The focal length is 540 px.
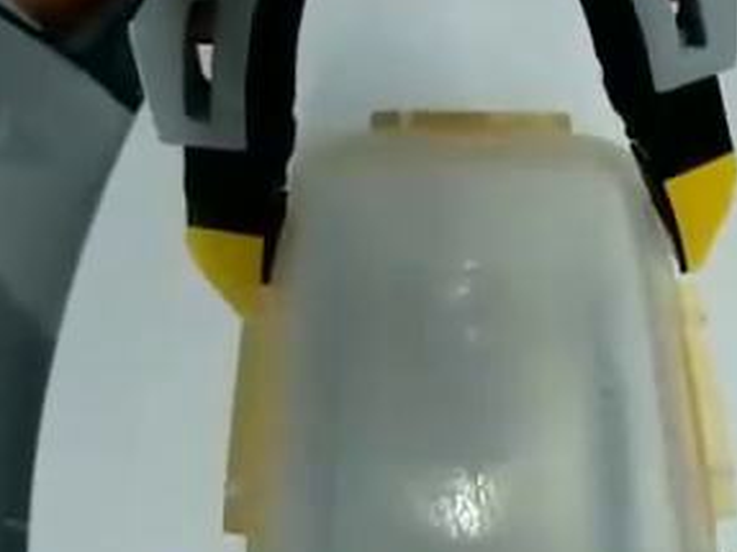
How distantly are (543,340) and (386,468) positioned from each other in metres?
0.065

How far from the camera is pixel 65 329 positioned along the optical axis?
22.9 centimetres

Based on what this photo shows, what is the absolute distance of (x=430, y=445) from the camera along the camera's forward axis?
16.0 cm

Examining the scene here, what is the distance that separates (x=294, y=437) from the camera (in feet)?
0.528

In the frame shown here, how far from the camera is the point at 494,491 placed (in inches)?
5.94

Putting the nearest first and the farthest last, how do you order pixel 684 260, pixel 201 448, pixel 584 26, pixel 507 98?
pixel 684 260 → pixel 201 448 → pixel 507 98 → pixel 584 26

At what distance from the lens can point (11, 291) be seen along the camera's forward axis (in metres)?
0.235

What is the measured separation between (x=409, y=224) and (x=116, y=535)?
0.541 ft

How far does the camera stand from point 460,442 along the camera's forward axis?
0.159 m

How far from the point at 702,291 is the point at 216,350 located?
0.666 feet

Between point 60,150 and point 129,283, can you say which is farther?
point 60,150

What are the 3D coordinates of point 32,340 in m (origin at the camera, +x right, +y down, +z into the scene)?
(-0.172, 0.028, 0.235)

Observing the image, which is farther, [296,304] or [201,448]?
[201,448]

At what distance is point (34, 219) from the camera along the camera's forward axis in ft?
0.828

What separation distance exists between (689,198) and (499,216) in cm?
7.5

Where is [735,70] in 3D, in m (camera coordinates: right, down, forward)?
(0.221, -0.136, 0.266)

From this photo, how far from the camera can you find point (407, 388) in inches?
6.63
